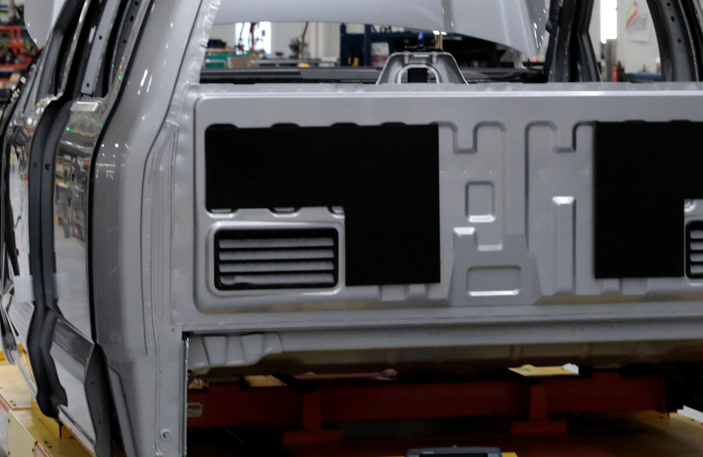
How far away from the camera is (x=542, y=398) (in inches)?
186

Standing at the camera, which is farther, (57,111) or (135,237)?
(57,111)

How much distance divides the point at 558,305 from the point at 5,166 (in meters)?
2.22

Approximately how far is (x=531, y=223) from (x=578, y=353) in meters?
0.49

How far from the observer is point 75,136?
166 inches

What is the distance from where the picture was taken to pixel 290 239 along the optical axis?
3795 mm

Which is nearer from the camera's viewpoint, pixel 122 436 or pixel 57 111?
pixel 122 436

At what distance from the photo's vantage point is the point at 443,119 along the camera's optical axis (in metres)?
3.83

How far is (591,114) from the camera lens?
3.92 metres

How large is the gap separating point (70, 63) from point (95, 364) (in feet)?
4.01

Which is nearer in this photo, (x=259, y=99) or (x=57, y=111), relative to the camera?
(x=259, y=99)

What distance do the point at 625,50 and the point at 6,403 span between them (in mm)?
8507

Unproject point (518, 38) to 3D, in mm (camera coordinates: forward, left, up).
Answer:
(5909, -566, 640)

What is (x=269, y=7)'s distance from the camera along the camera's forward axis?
5898 mm

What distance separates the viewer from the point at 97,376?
397 centimetres

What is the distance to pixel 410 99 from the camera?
3.82m

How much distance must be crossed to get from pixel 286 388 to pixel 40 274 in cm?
71

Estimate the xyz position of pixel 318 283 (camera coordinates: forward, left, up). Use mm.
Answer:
(3816, 71, -118)

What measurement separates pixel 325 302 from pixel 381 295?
12cm

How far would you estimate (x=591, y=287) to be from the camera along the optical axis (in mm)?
3936

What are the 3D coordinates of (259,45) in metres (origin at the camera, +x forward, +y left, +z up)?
(22.00, 1.16, 2.29)
